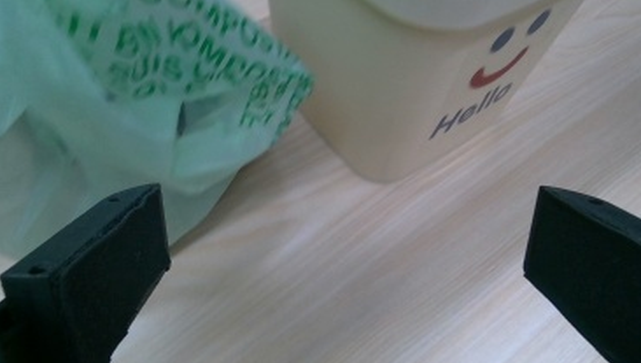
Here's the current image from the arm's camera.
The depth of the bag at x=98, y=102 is 12.0 centimeters.
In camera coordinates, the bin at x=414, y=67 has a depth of 17.2 centimeters.
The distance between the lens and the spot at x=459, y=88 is 20.0 centimeters.
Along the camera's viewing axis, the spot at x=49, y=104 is 11.8 centimeters out.
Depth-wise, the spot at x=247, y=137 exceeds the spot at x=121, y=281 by 7.7 centimeters.
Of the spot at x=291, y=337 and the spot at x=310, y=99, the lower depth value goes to the spot at x=291, y=337.
